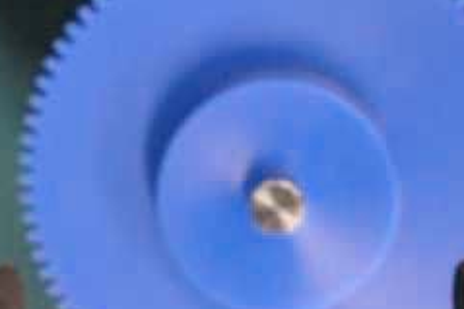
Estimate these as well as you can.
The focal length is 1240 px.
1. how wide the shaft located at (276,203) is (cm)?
1.2 centimeters.
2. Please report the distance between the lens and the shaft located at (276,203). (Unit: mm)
281 millimeters.
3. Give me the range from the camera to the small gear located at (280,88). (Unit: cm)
27.9 centimeters.
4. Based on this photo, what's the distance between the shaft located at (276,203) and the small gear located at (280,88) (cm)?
2.6 centimeters.
